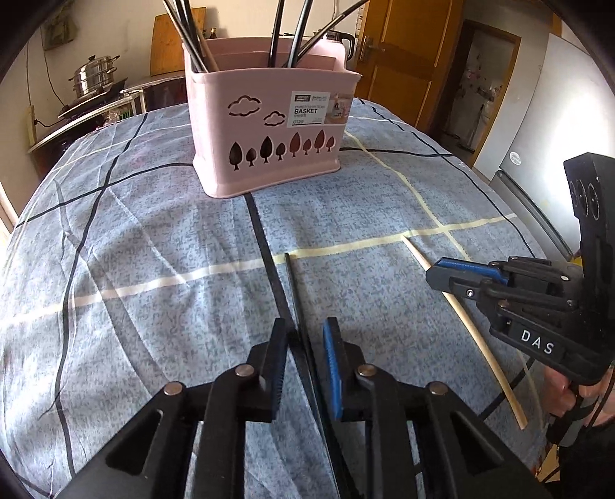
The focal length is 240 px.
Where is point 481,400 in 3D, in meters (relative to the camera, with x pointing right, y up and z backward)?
(0.119, -0.091, -0.105)

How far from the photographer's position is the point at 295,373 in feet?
0.37

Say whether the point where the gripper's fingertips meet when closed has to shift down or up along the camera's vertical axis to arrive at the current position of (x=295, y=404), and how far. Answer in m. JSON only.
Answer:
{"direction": "down", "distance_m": 0.035}

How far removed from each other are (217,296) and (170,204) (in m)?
0.10

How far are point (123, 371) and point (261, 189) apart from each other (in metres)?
0.18

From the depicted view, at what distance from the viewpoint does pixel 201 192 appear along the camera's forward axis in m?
0.19

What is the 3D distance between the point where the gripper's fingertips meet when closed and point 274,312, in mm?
18

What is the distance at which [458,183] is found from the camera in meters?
0.27

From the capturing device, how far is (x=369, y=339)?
130 millimetres

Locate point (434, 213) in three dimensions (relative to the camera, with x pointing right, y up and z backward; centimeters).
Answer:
(13.5, 5.2, -21.3)

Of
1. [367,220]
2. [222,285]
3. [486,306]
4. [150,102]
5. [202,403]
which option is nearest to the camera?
[202,403]

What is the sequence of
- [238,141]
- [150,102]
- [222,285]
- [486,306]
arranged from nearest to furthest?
[486,306]
[222,285]
[238,141]
[150,102]

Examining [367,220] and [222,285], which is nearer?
[222,285]

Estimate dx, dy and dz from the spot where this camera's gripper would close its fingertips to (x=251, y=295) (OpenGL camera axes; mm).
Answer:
(-31, 16, -7)

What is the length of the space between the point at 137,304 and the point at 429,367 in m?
0.18

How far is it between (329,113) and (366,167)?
0.09 metres

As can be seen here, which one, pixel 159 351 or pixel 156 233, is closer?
pixel 159 351

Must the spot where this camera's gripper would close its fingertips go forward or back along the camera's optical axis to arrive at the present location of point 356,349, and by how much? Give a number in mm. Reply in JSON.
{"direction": "back", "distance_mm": 37}

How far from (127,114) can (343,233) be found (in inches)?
48.77

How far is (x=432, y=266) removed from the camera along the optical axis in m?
0.15

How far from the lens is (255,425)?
9.4 centimetres

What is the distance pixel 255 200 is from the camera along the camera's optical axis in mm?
189

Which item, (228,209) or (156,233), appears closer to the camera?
(156,233)

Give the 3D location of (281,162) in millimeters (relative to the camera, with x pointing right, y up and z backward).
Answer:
(-20, 92, -201)

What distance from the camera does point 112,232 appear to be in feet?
0.49

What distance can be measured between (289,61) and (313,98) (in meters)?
0.04

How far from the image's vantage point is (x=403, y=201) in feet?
0.71
